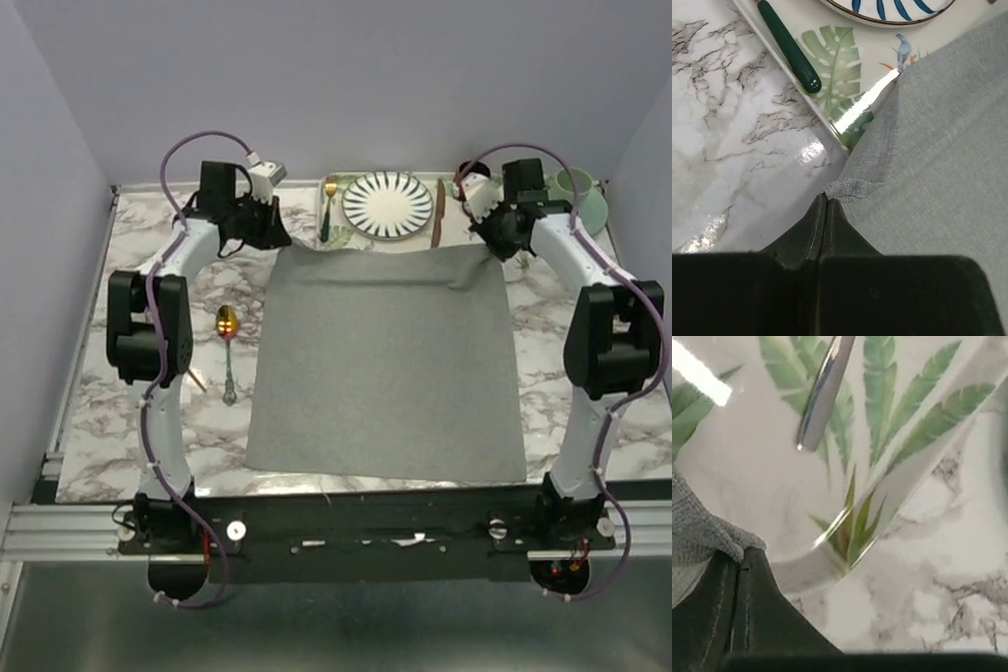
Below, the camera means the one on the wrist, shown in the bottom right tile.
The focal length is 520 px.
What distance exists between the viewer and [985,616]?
337 mm

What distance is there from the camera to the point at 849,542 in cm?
25.5

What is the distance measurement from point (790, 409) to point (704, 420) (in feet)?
0.126

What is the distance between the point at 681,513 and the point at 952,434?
0.472ft

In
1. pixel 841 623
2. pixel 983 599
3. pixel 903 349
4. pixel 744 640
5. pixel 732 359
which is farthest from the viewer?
pixel 983 599

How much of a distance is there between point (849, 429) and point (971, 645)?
17.4 centimetres

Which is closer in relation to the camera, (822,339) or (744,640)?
(744,640)

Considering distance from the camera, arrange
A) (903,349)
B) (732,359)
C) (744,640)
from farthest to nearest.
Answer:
(903,349) > (732,359) > (744,640)

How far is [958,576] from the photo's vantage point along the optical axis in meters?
0.315

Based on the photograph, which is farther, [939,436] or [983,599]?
[983,599]

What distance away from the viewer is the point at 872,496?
10.21 inches

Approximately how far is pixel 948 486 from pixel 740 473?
0.119 meters

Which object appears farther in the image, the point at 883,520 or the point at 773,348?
the point at 883,520

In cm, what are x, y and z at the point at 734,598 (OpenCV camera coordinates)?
(-2.1, 1.9, 10.4)

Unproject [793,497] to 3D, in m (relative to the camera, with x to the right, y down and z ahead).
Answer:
(-0.022, -0.003, 0.241)

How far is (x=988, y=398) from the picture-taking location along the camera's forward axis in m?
0.280

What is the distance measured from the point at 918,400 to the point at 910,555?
0.282 feet

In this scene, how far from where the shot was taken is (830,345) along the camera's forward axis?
0.224 metres

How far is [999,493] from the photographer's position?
307 mm

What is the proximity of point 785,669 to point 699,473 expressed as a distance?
0.632 ft

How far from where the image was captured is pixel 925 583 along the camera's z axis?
304 mm

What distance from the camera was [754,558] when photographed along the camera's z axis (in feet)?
0.438

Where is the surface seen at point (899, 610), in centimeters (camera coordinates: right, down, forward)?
(3.3, 6.0, 30.2)
